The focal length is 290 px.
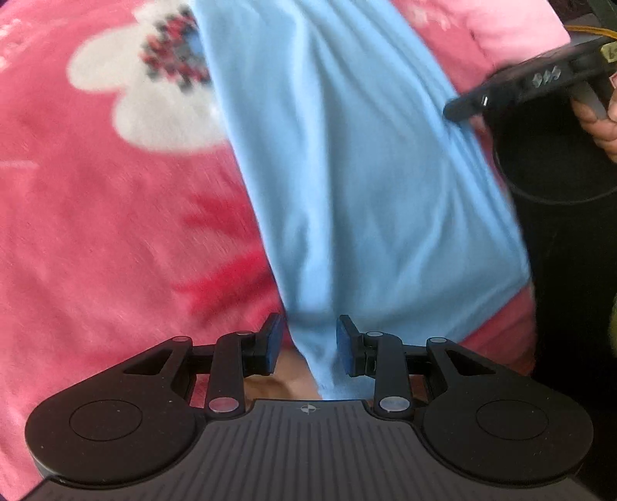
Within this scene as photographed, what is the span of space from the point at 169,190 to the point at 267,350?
0.096 meters

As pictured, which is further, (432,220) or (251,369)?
(432,220)

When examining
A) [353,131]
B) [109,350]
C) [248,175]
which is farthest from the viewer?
[353,131]

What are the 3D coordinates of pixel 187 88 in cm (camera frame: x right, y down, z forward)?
(-7.9, -10.5, 15.1)

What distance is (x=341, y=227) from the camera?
175 mm

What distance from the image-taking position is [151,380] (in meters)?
0.063

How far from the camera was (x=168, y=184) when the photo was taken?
0.445ft

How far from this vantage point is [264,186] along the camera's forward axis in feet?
0.521

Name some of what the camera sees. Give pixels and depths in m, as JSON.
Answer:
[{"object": "pink blanket", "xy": [116, 231], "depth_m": 0.120}, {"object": "blue garment", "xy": [359, 185], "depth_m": 0.183}]

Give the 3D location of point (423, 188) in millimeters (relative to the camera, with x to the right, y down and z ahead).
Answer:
(86, -49, 205)

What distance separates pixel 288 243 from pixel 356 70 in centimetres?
15.1

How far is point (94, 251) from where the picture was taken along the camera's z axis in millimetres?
114

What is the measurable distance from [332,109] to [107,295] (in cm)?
17.7

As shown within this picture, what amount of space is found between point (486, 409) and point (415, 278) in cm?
14.3

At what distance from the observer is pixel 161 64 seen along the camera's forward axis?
0.488 ft

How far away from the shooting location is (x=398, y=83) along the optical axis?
0.692ft

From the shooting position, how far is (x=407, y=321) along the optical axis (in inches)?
7.29

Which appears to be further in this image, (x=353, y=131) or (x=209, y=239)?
(x=353, y=131)
